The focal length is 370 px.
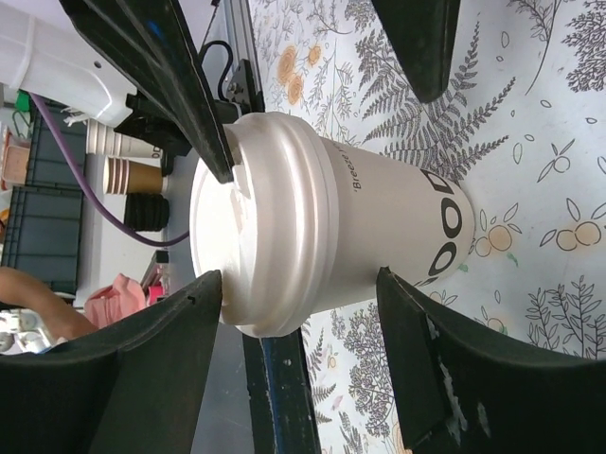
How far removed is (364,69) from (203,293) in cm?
22.6

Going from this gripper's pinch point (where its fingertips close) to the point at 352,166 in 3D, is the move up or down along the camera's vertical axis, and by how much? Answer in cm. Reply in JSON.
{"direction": "up", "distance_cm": 4.4}

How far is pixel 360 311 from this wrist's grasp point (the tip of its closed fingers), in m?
0.128

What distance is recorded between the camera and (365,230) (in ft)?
0.469

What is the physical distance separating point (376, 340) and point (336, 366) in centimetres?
5.1

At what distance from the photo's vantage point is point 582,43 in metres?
0.155

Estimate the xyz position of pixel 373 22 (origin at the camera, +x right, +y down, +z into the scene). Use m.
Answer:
(0.052, -0.155, 0.273)

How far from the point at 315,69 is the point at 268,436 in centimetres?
35.7

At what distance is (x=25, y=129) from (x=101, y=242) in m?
0.907

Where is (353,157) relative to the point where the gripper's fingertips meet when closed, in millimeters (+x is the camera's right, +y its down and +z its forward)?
(22, -49, 3)

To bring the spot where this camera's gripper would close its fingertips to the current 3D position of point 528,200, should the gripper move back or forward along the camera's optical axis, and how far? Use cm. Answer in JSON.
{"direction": "forward", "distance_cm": 2.0}

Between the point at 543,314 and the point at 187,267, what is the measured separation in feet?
2.016

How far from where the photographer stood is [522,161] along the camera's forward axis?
173mm

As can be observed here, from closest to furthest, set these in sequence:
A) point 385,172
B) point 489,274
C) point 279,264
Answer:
point 279,264, point 385,172, point 489,274

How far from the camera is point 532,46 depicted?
0.173 metres

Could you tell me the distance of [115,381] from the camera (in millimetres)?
66

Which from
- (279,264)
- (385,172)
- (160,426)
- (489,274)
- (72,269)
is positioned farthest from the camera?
(72,269)

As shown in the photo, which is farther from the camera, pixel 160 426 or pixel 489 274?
pixel 489 274

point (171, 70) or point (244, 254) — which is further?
point (244, 254)

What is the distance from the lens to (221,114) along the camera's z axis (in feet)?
1.416

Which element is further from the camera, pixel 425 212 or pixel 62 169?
pixel 62 169

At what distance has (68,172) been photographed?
88.38 inches

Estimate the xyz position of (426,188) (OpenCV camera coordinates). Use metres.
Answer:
(0.058, -0.020, 0.174)

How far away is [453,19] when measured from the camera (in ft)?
0.441

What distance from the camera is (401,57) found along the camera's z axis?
15.7 centimetres

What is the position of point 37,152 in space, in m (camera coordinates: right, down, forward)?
(-1.593, -0.470, 2.202)

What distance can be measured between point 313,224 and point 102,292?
3.557 feet
